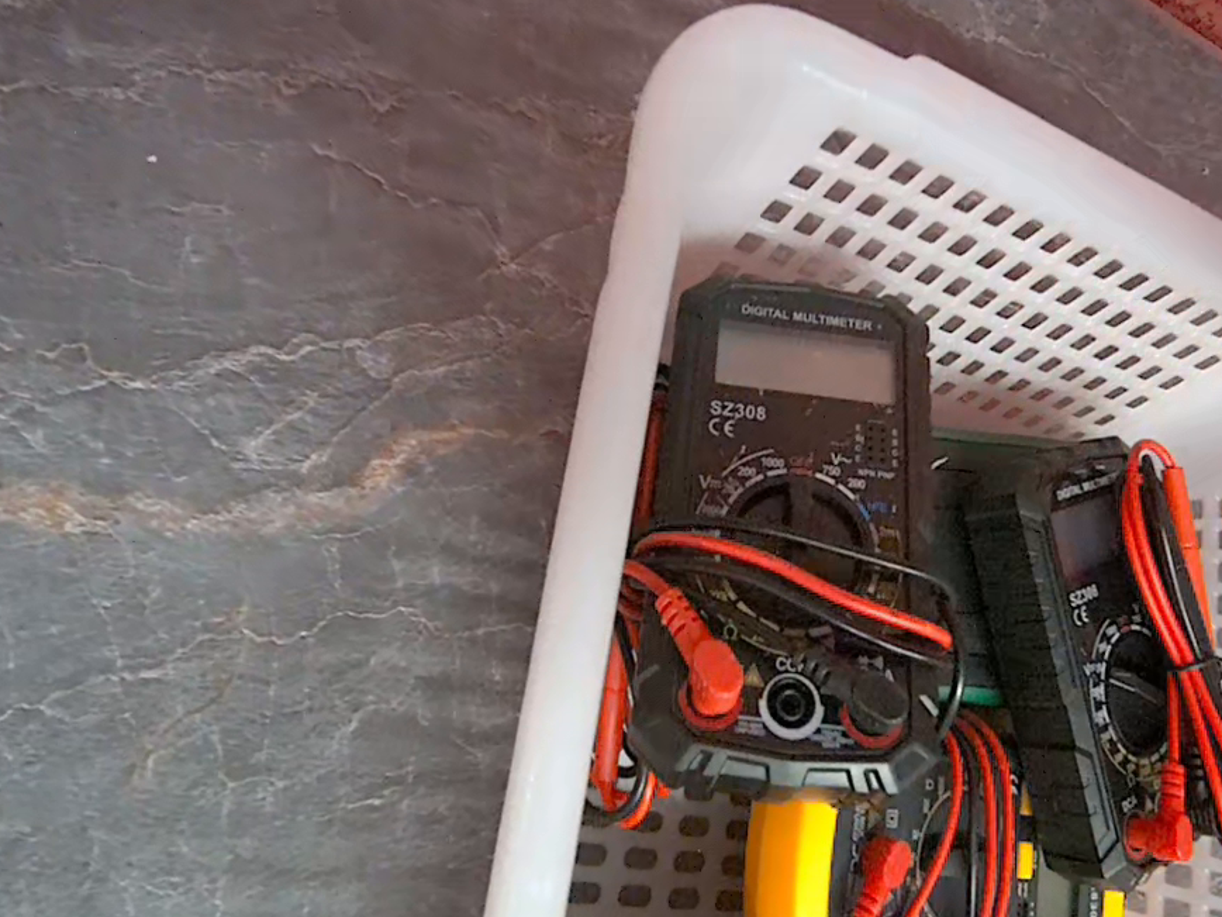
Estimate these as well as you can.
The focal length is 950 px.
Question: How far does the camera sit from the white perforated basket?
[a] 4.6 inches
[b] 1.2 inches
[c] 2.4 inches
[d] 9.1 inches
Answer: [d]

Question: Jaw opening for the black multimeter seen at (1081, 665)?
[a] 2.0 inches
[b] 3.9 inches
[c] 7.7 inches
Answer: [a]

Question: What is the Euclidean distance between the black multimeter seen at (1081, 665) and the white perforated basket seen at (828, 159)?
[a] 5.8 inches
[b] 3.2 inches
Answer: [a]

